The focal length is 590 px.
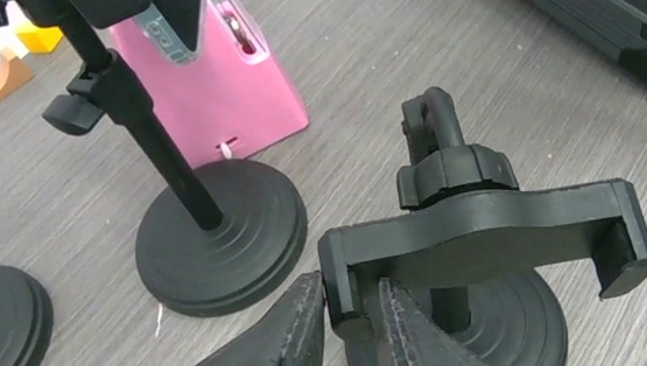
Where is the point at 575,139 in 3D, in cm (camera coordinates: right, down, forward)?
(16.0, -2.7, 36.7)

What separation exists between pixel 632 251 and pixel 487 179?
0.037m

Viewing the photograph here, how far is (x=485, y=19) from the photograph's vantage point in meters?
0.456

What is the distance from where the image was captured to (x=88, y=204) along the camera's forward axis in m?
0.441

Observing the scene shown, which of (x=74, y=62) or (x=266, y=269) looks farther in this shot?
(x=74, y=62)

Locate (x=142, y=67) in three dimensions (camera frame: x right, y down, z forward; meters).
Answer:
(-0.107, -0.069, 0.364)

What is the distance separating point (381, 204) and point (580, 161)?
0.414 feet

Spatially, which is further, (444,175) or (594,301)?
(594,301)

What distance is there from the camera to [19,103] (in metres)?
0.538

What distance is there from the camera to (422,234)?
5.34 inches

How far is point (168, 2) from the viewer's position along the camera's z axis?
0.247 metres

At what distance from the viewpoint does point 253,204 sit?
1.240ft

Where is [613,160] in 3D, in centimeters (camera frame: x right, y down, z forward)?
(17.8, -1.4, 35.2)

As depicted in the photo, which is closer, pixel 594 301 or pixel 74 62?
pixel 594 301

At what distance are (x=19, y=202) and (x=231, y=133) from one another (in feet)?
0.594

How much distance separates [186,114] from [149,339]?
14.4 centimetres

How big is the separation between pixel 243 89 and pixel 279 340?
12.24 inches

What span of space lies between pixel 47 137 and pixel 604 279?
46.7 cm

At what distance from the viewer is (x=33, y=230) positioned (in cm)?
43.8

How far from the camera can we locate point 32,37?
0.571 m

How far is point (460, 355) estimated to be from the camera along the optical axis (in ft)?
0.297

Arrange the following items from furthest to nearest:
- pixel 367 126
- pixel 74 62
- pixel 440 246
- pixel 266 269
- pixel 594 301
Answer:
pixel 74 62 > pixel 367 126 > pixel 266 269 > pixel 594 301 > pixel 440 246

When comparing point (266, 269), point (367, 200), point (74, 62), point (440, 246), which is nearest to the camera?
point (440, 246)
